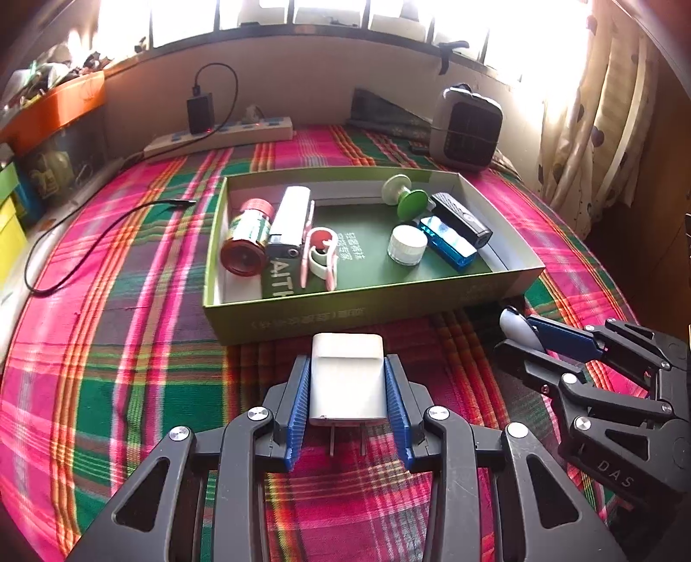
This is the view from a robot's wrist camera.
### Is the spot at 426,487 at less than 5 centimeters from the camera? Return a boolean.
false

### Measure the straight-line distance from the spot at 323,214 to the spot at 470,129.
My estimate is 28.9 centimeters.

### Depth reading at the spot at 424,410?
Around 8.0 centimeters.

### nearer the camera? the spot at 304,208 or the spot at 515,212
The spot at 304,208 is closer.

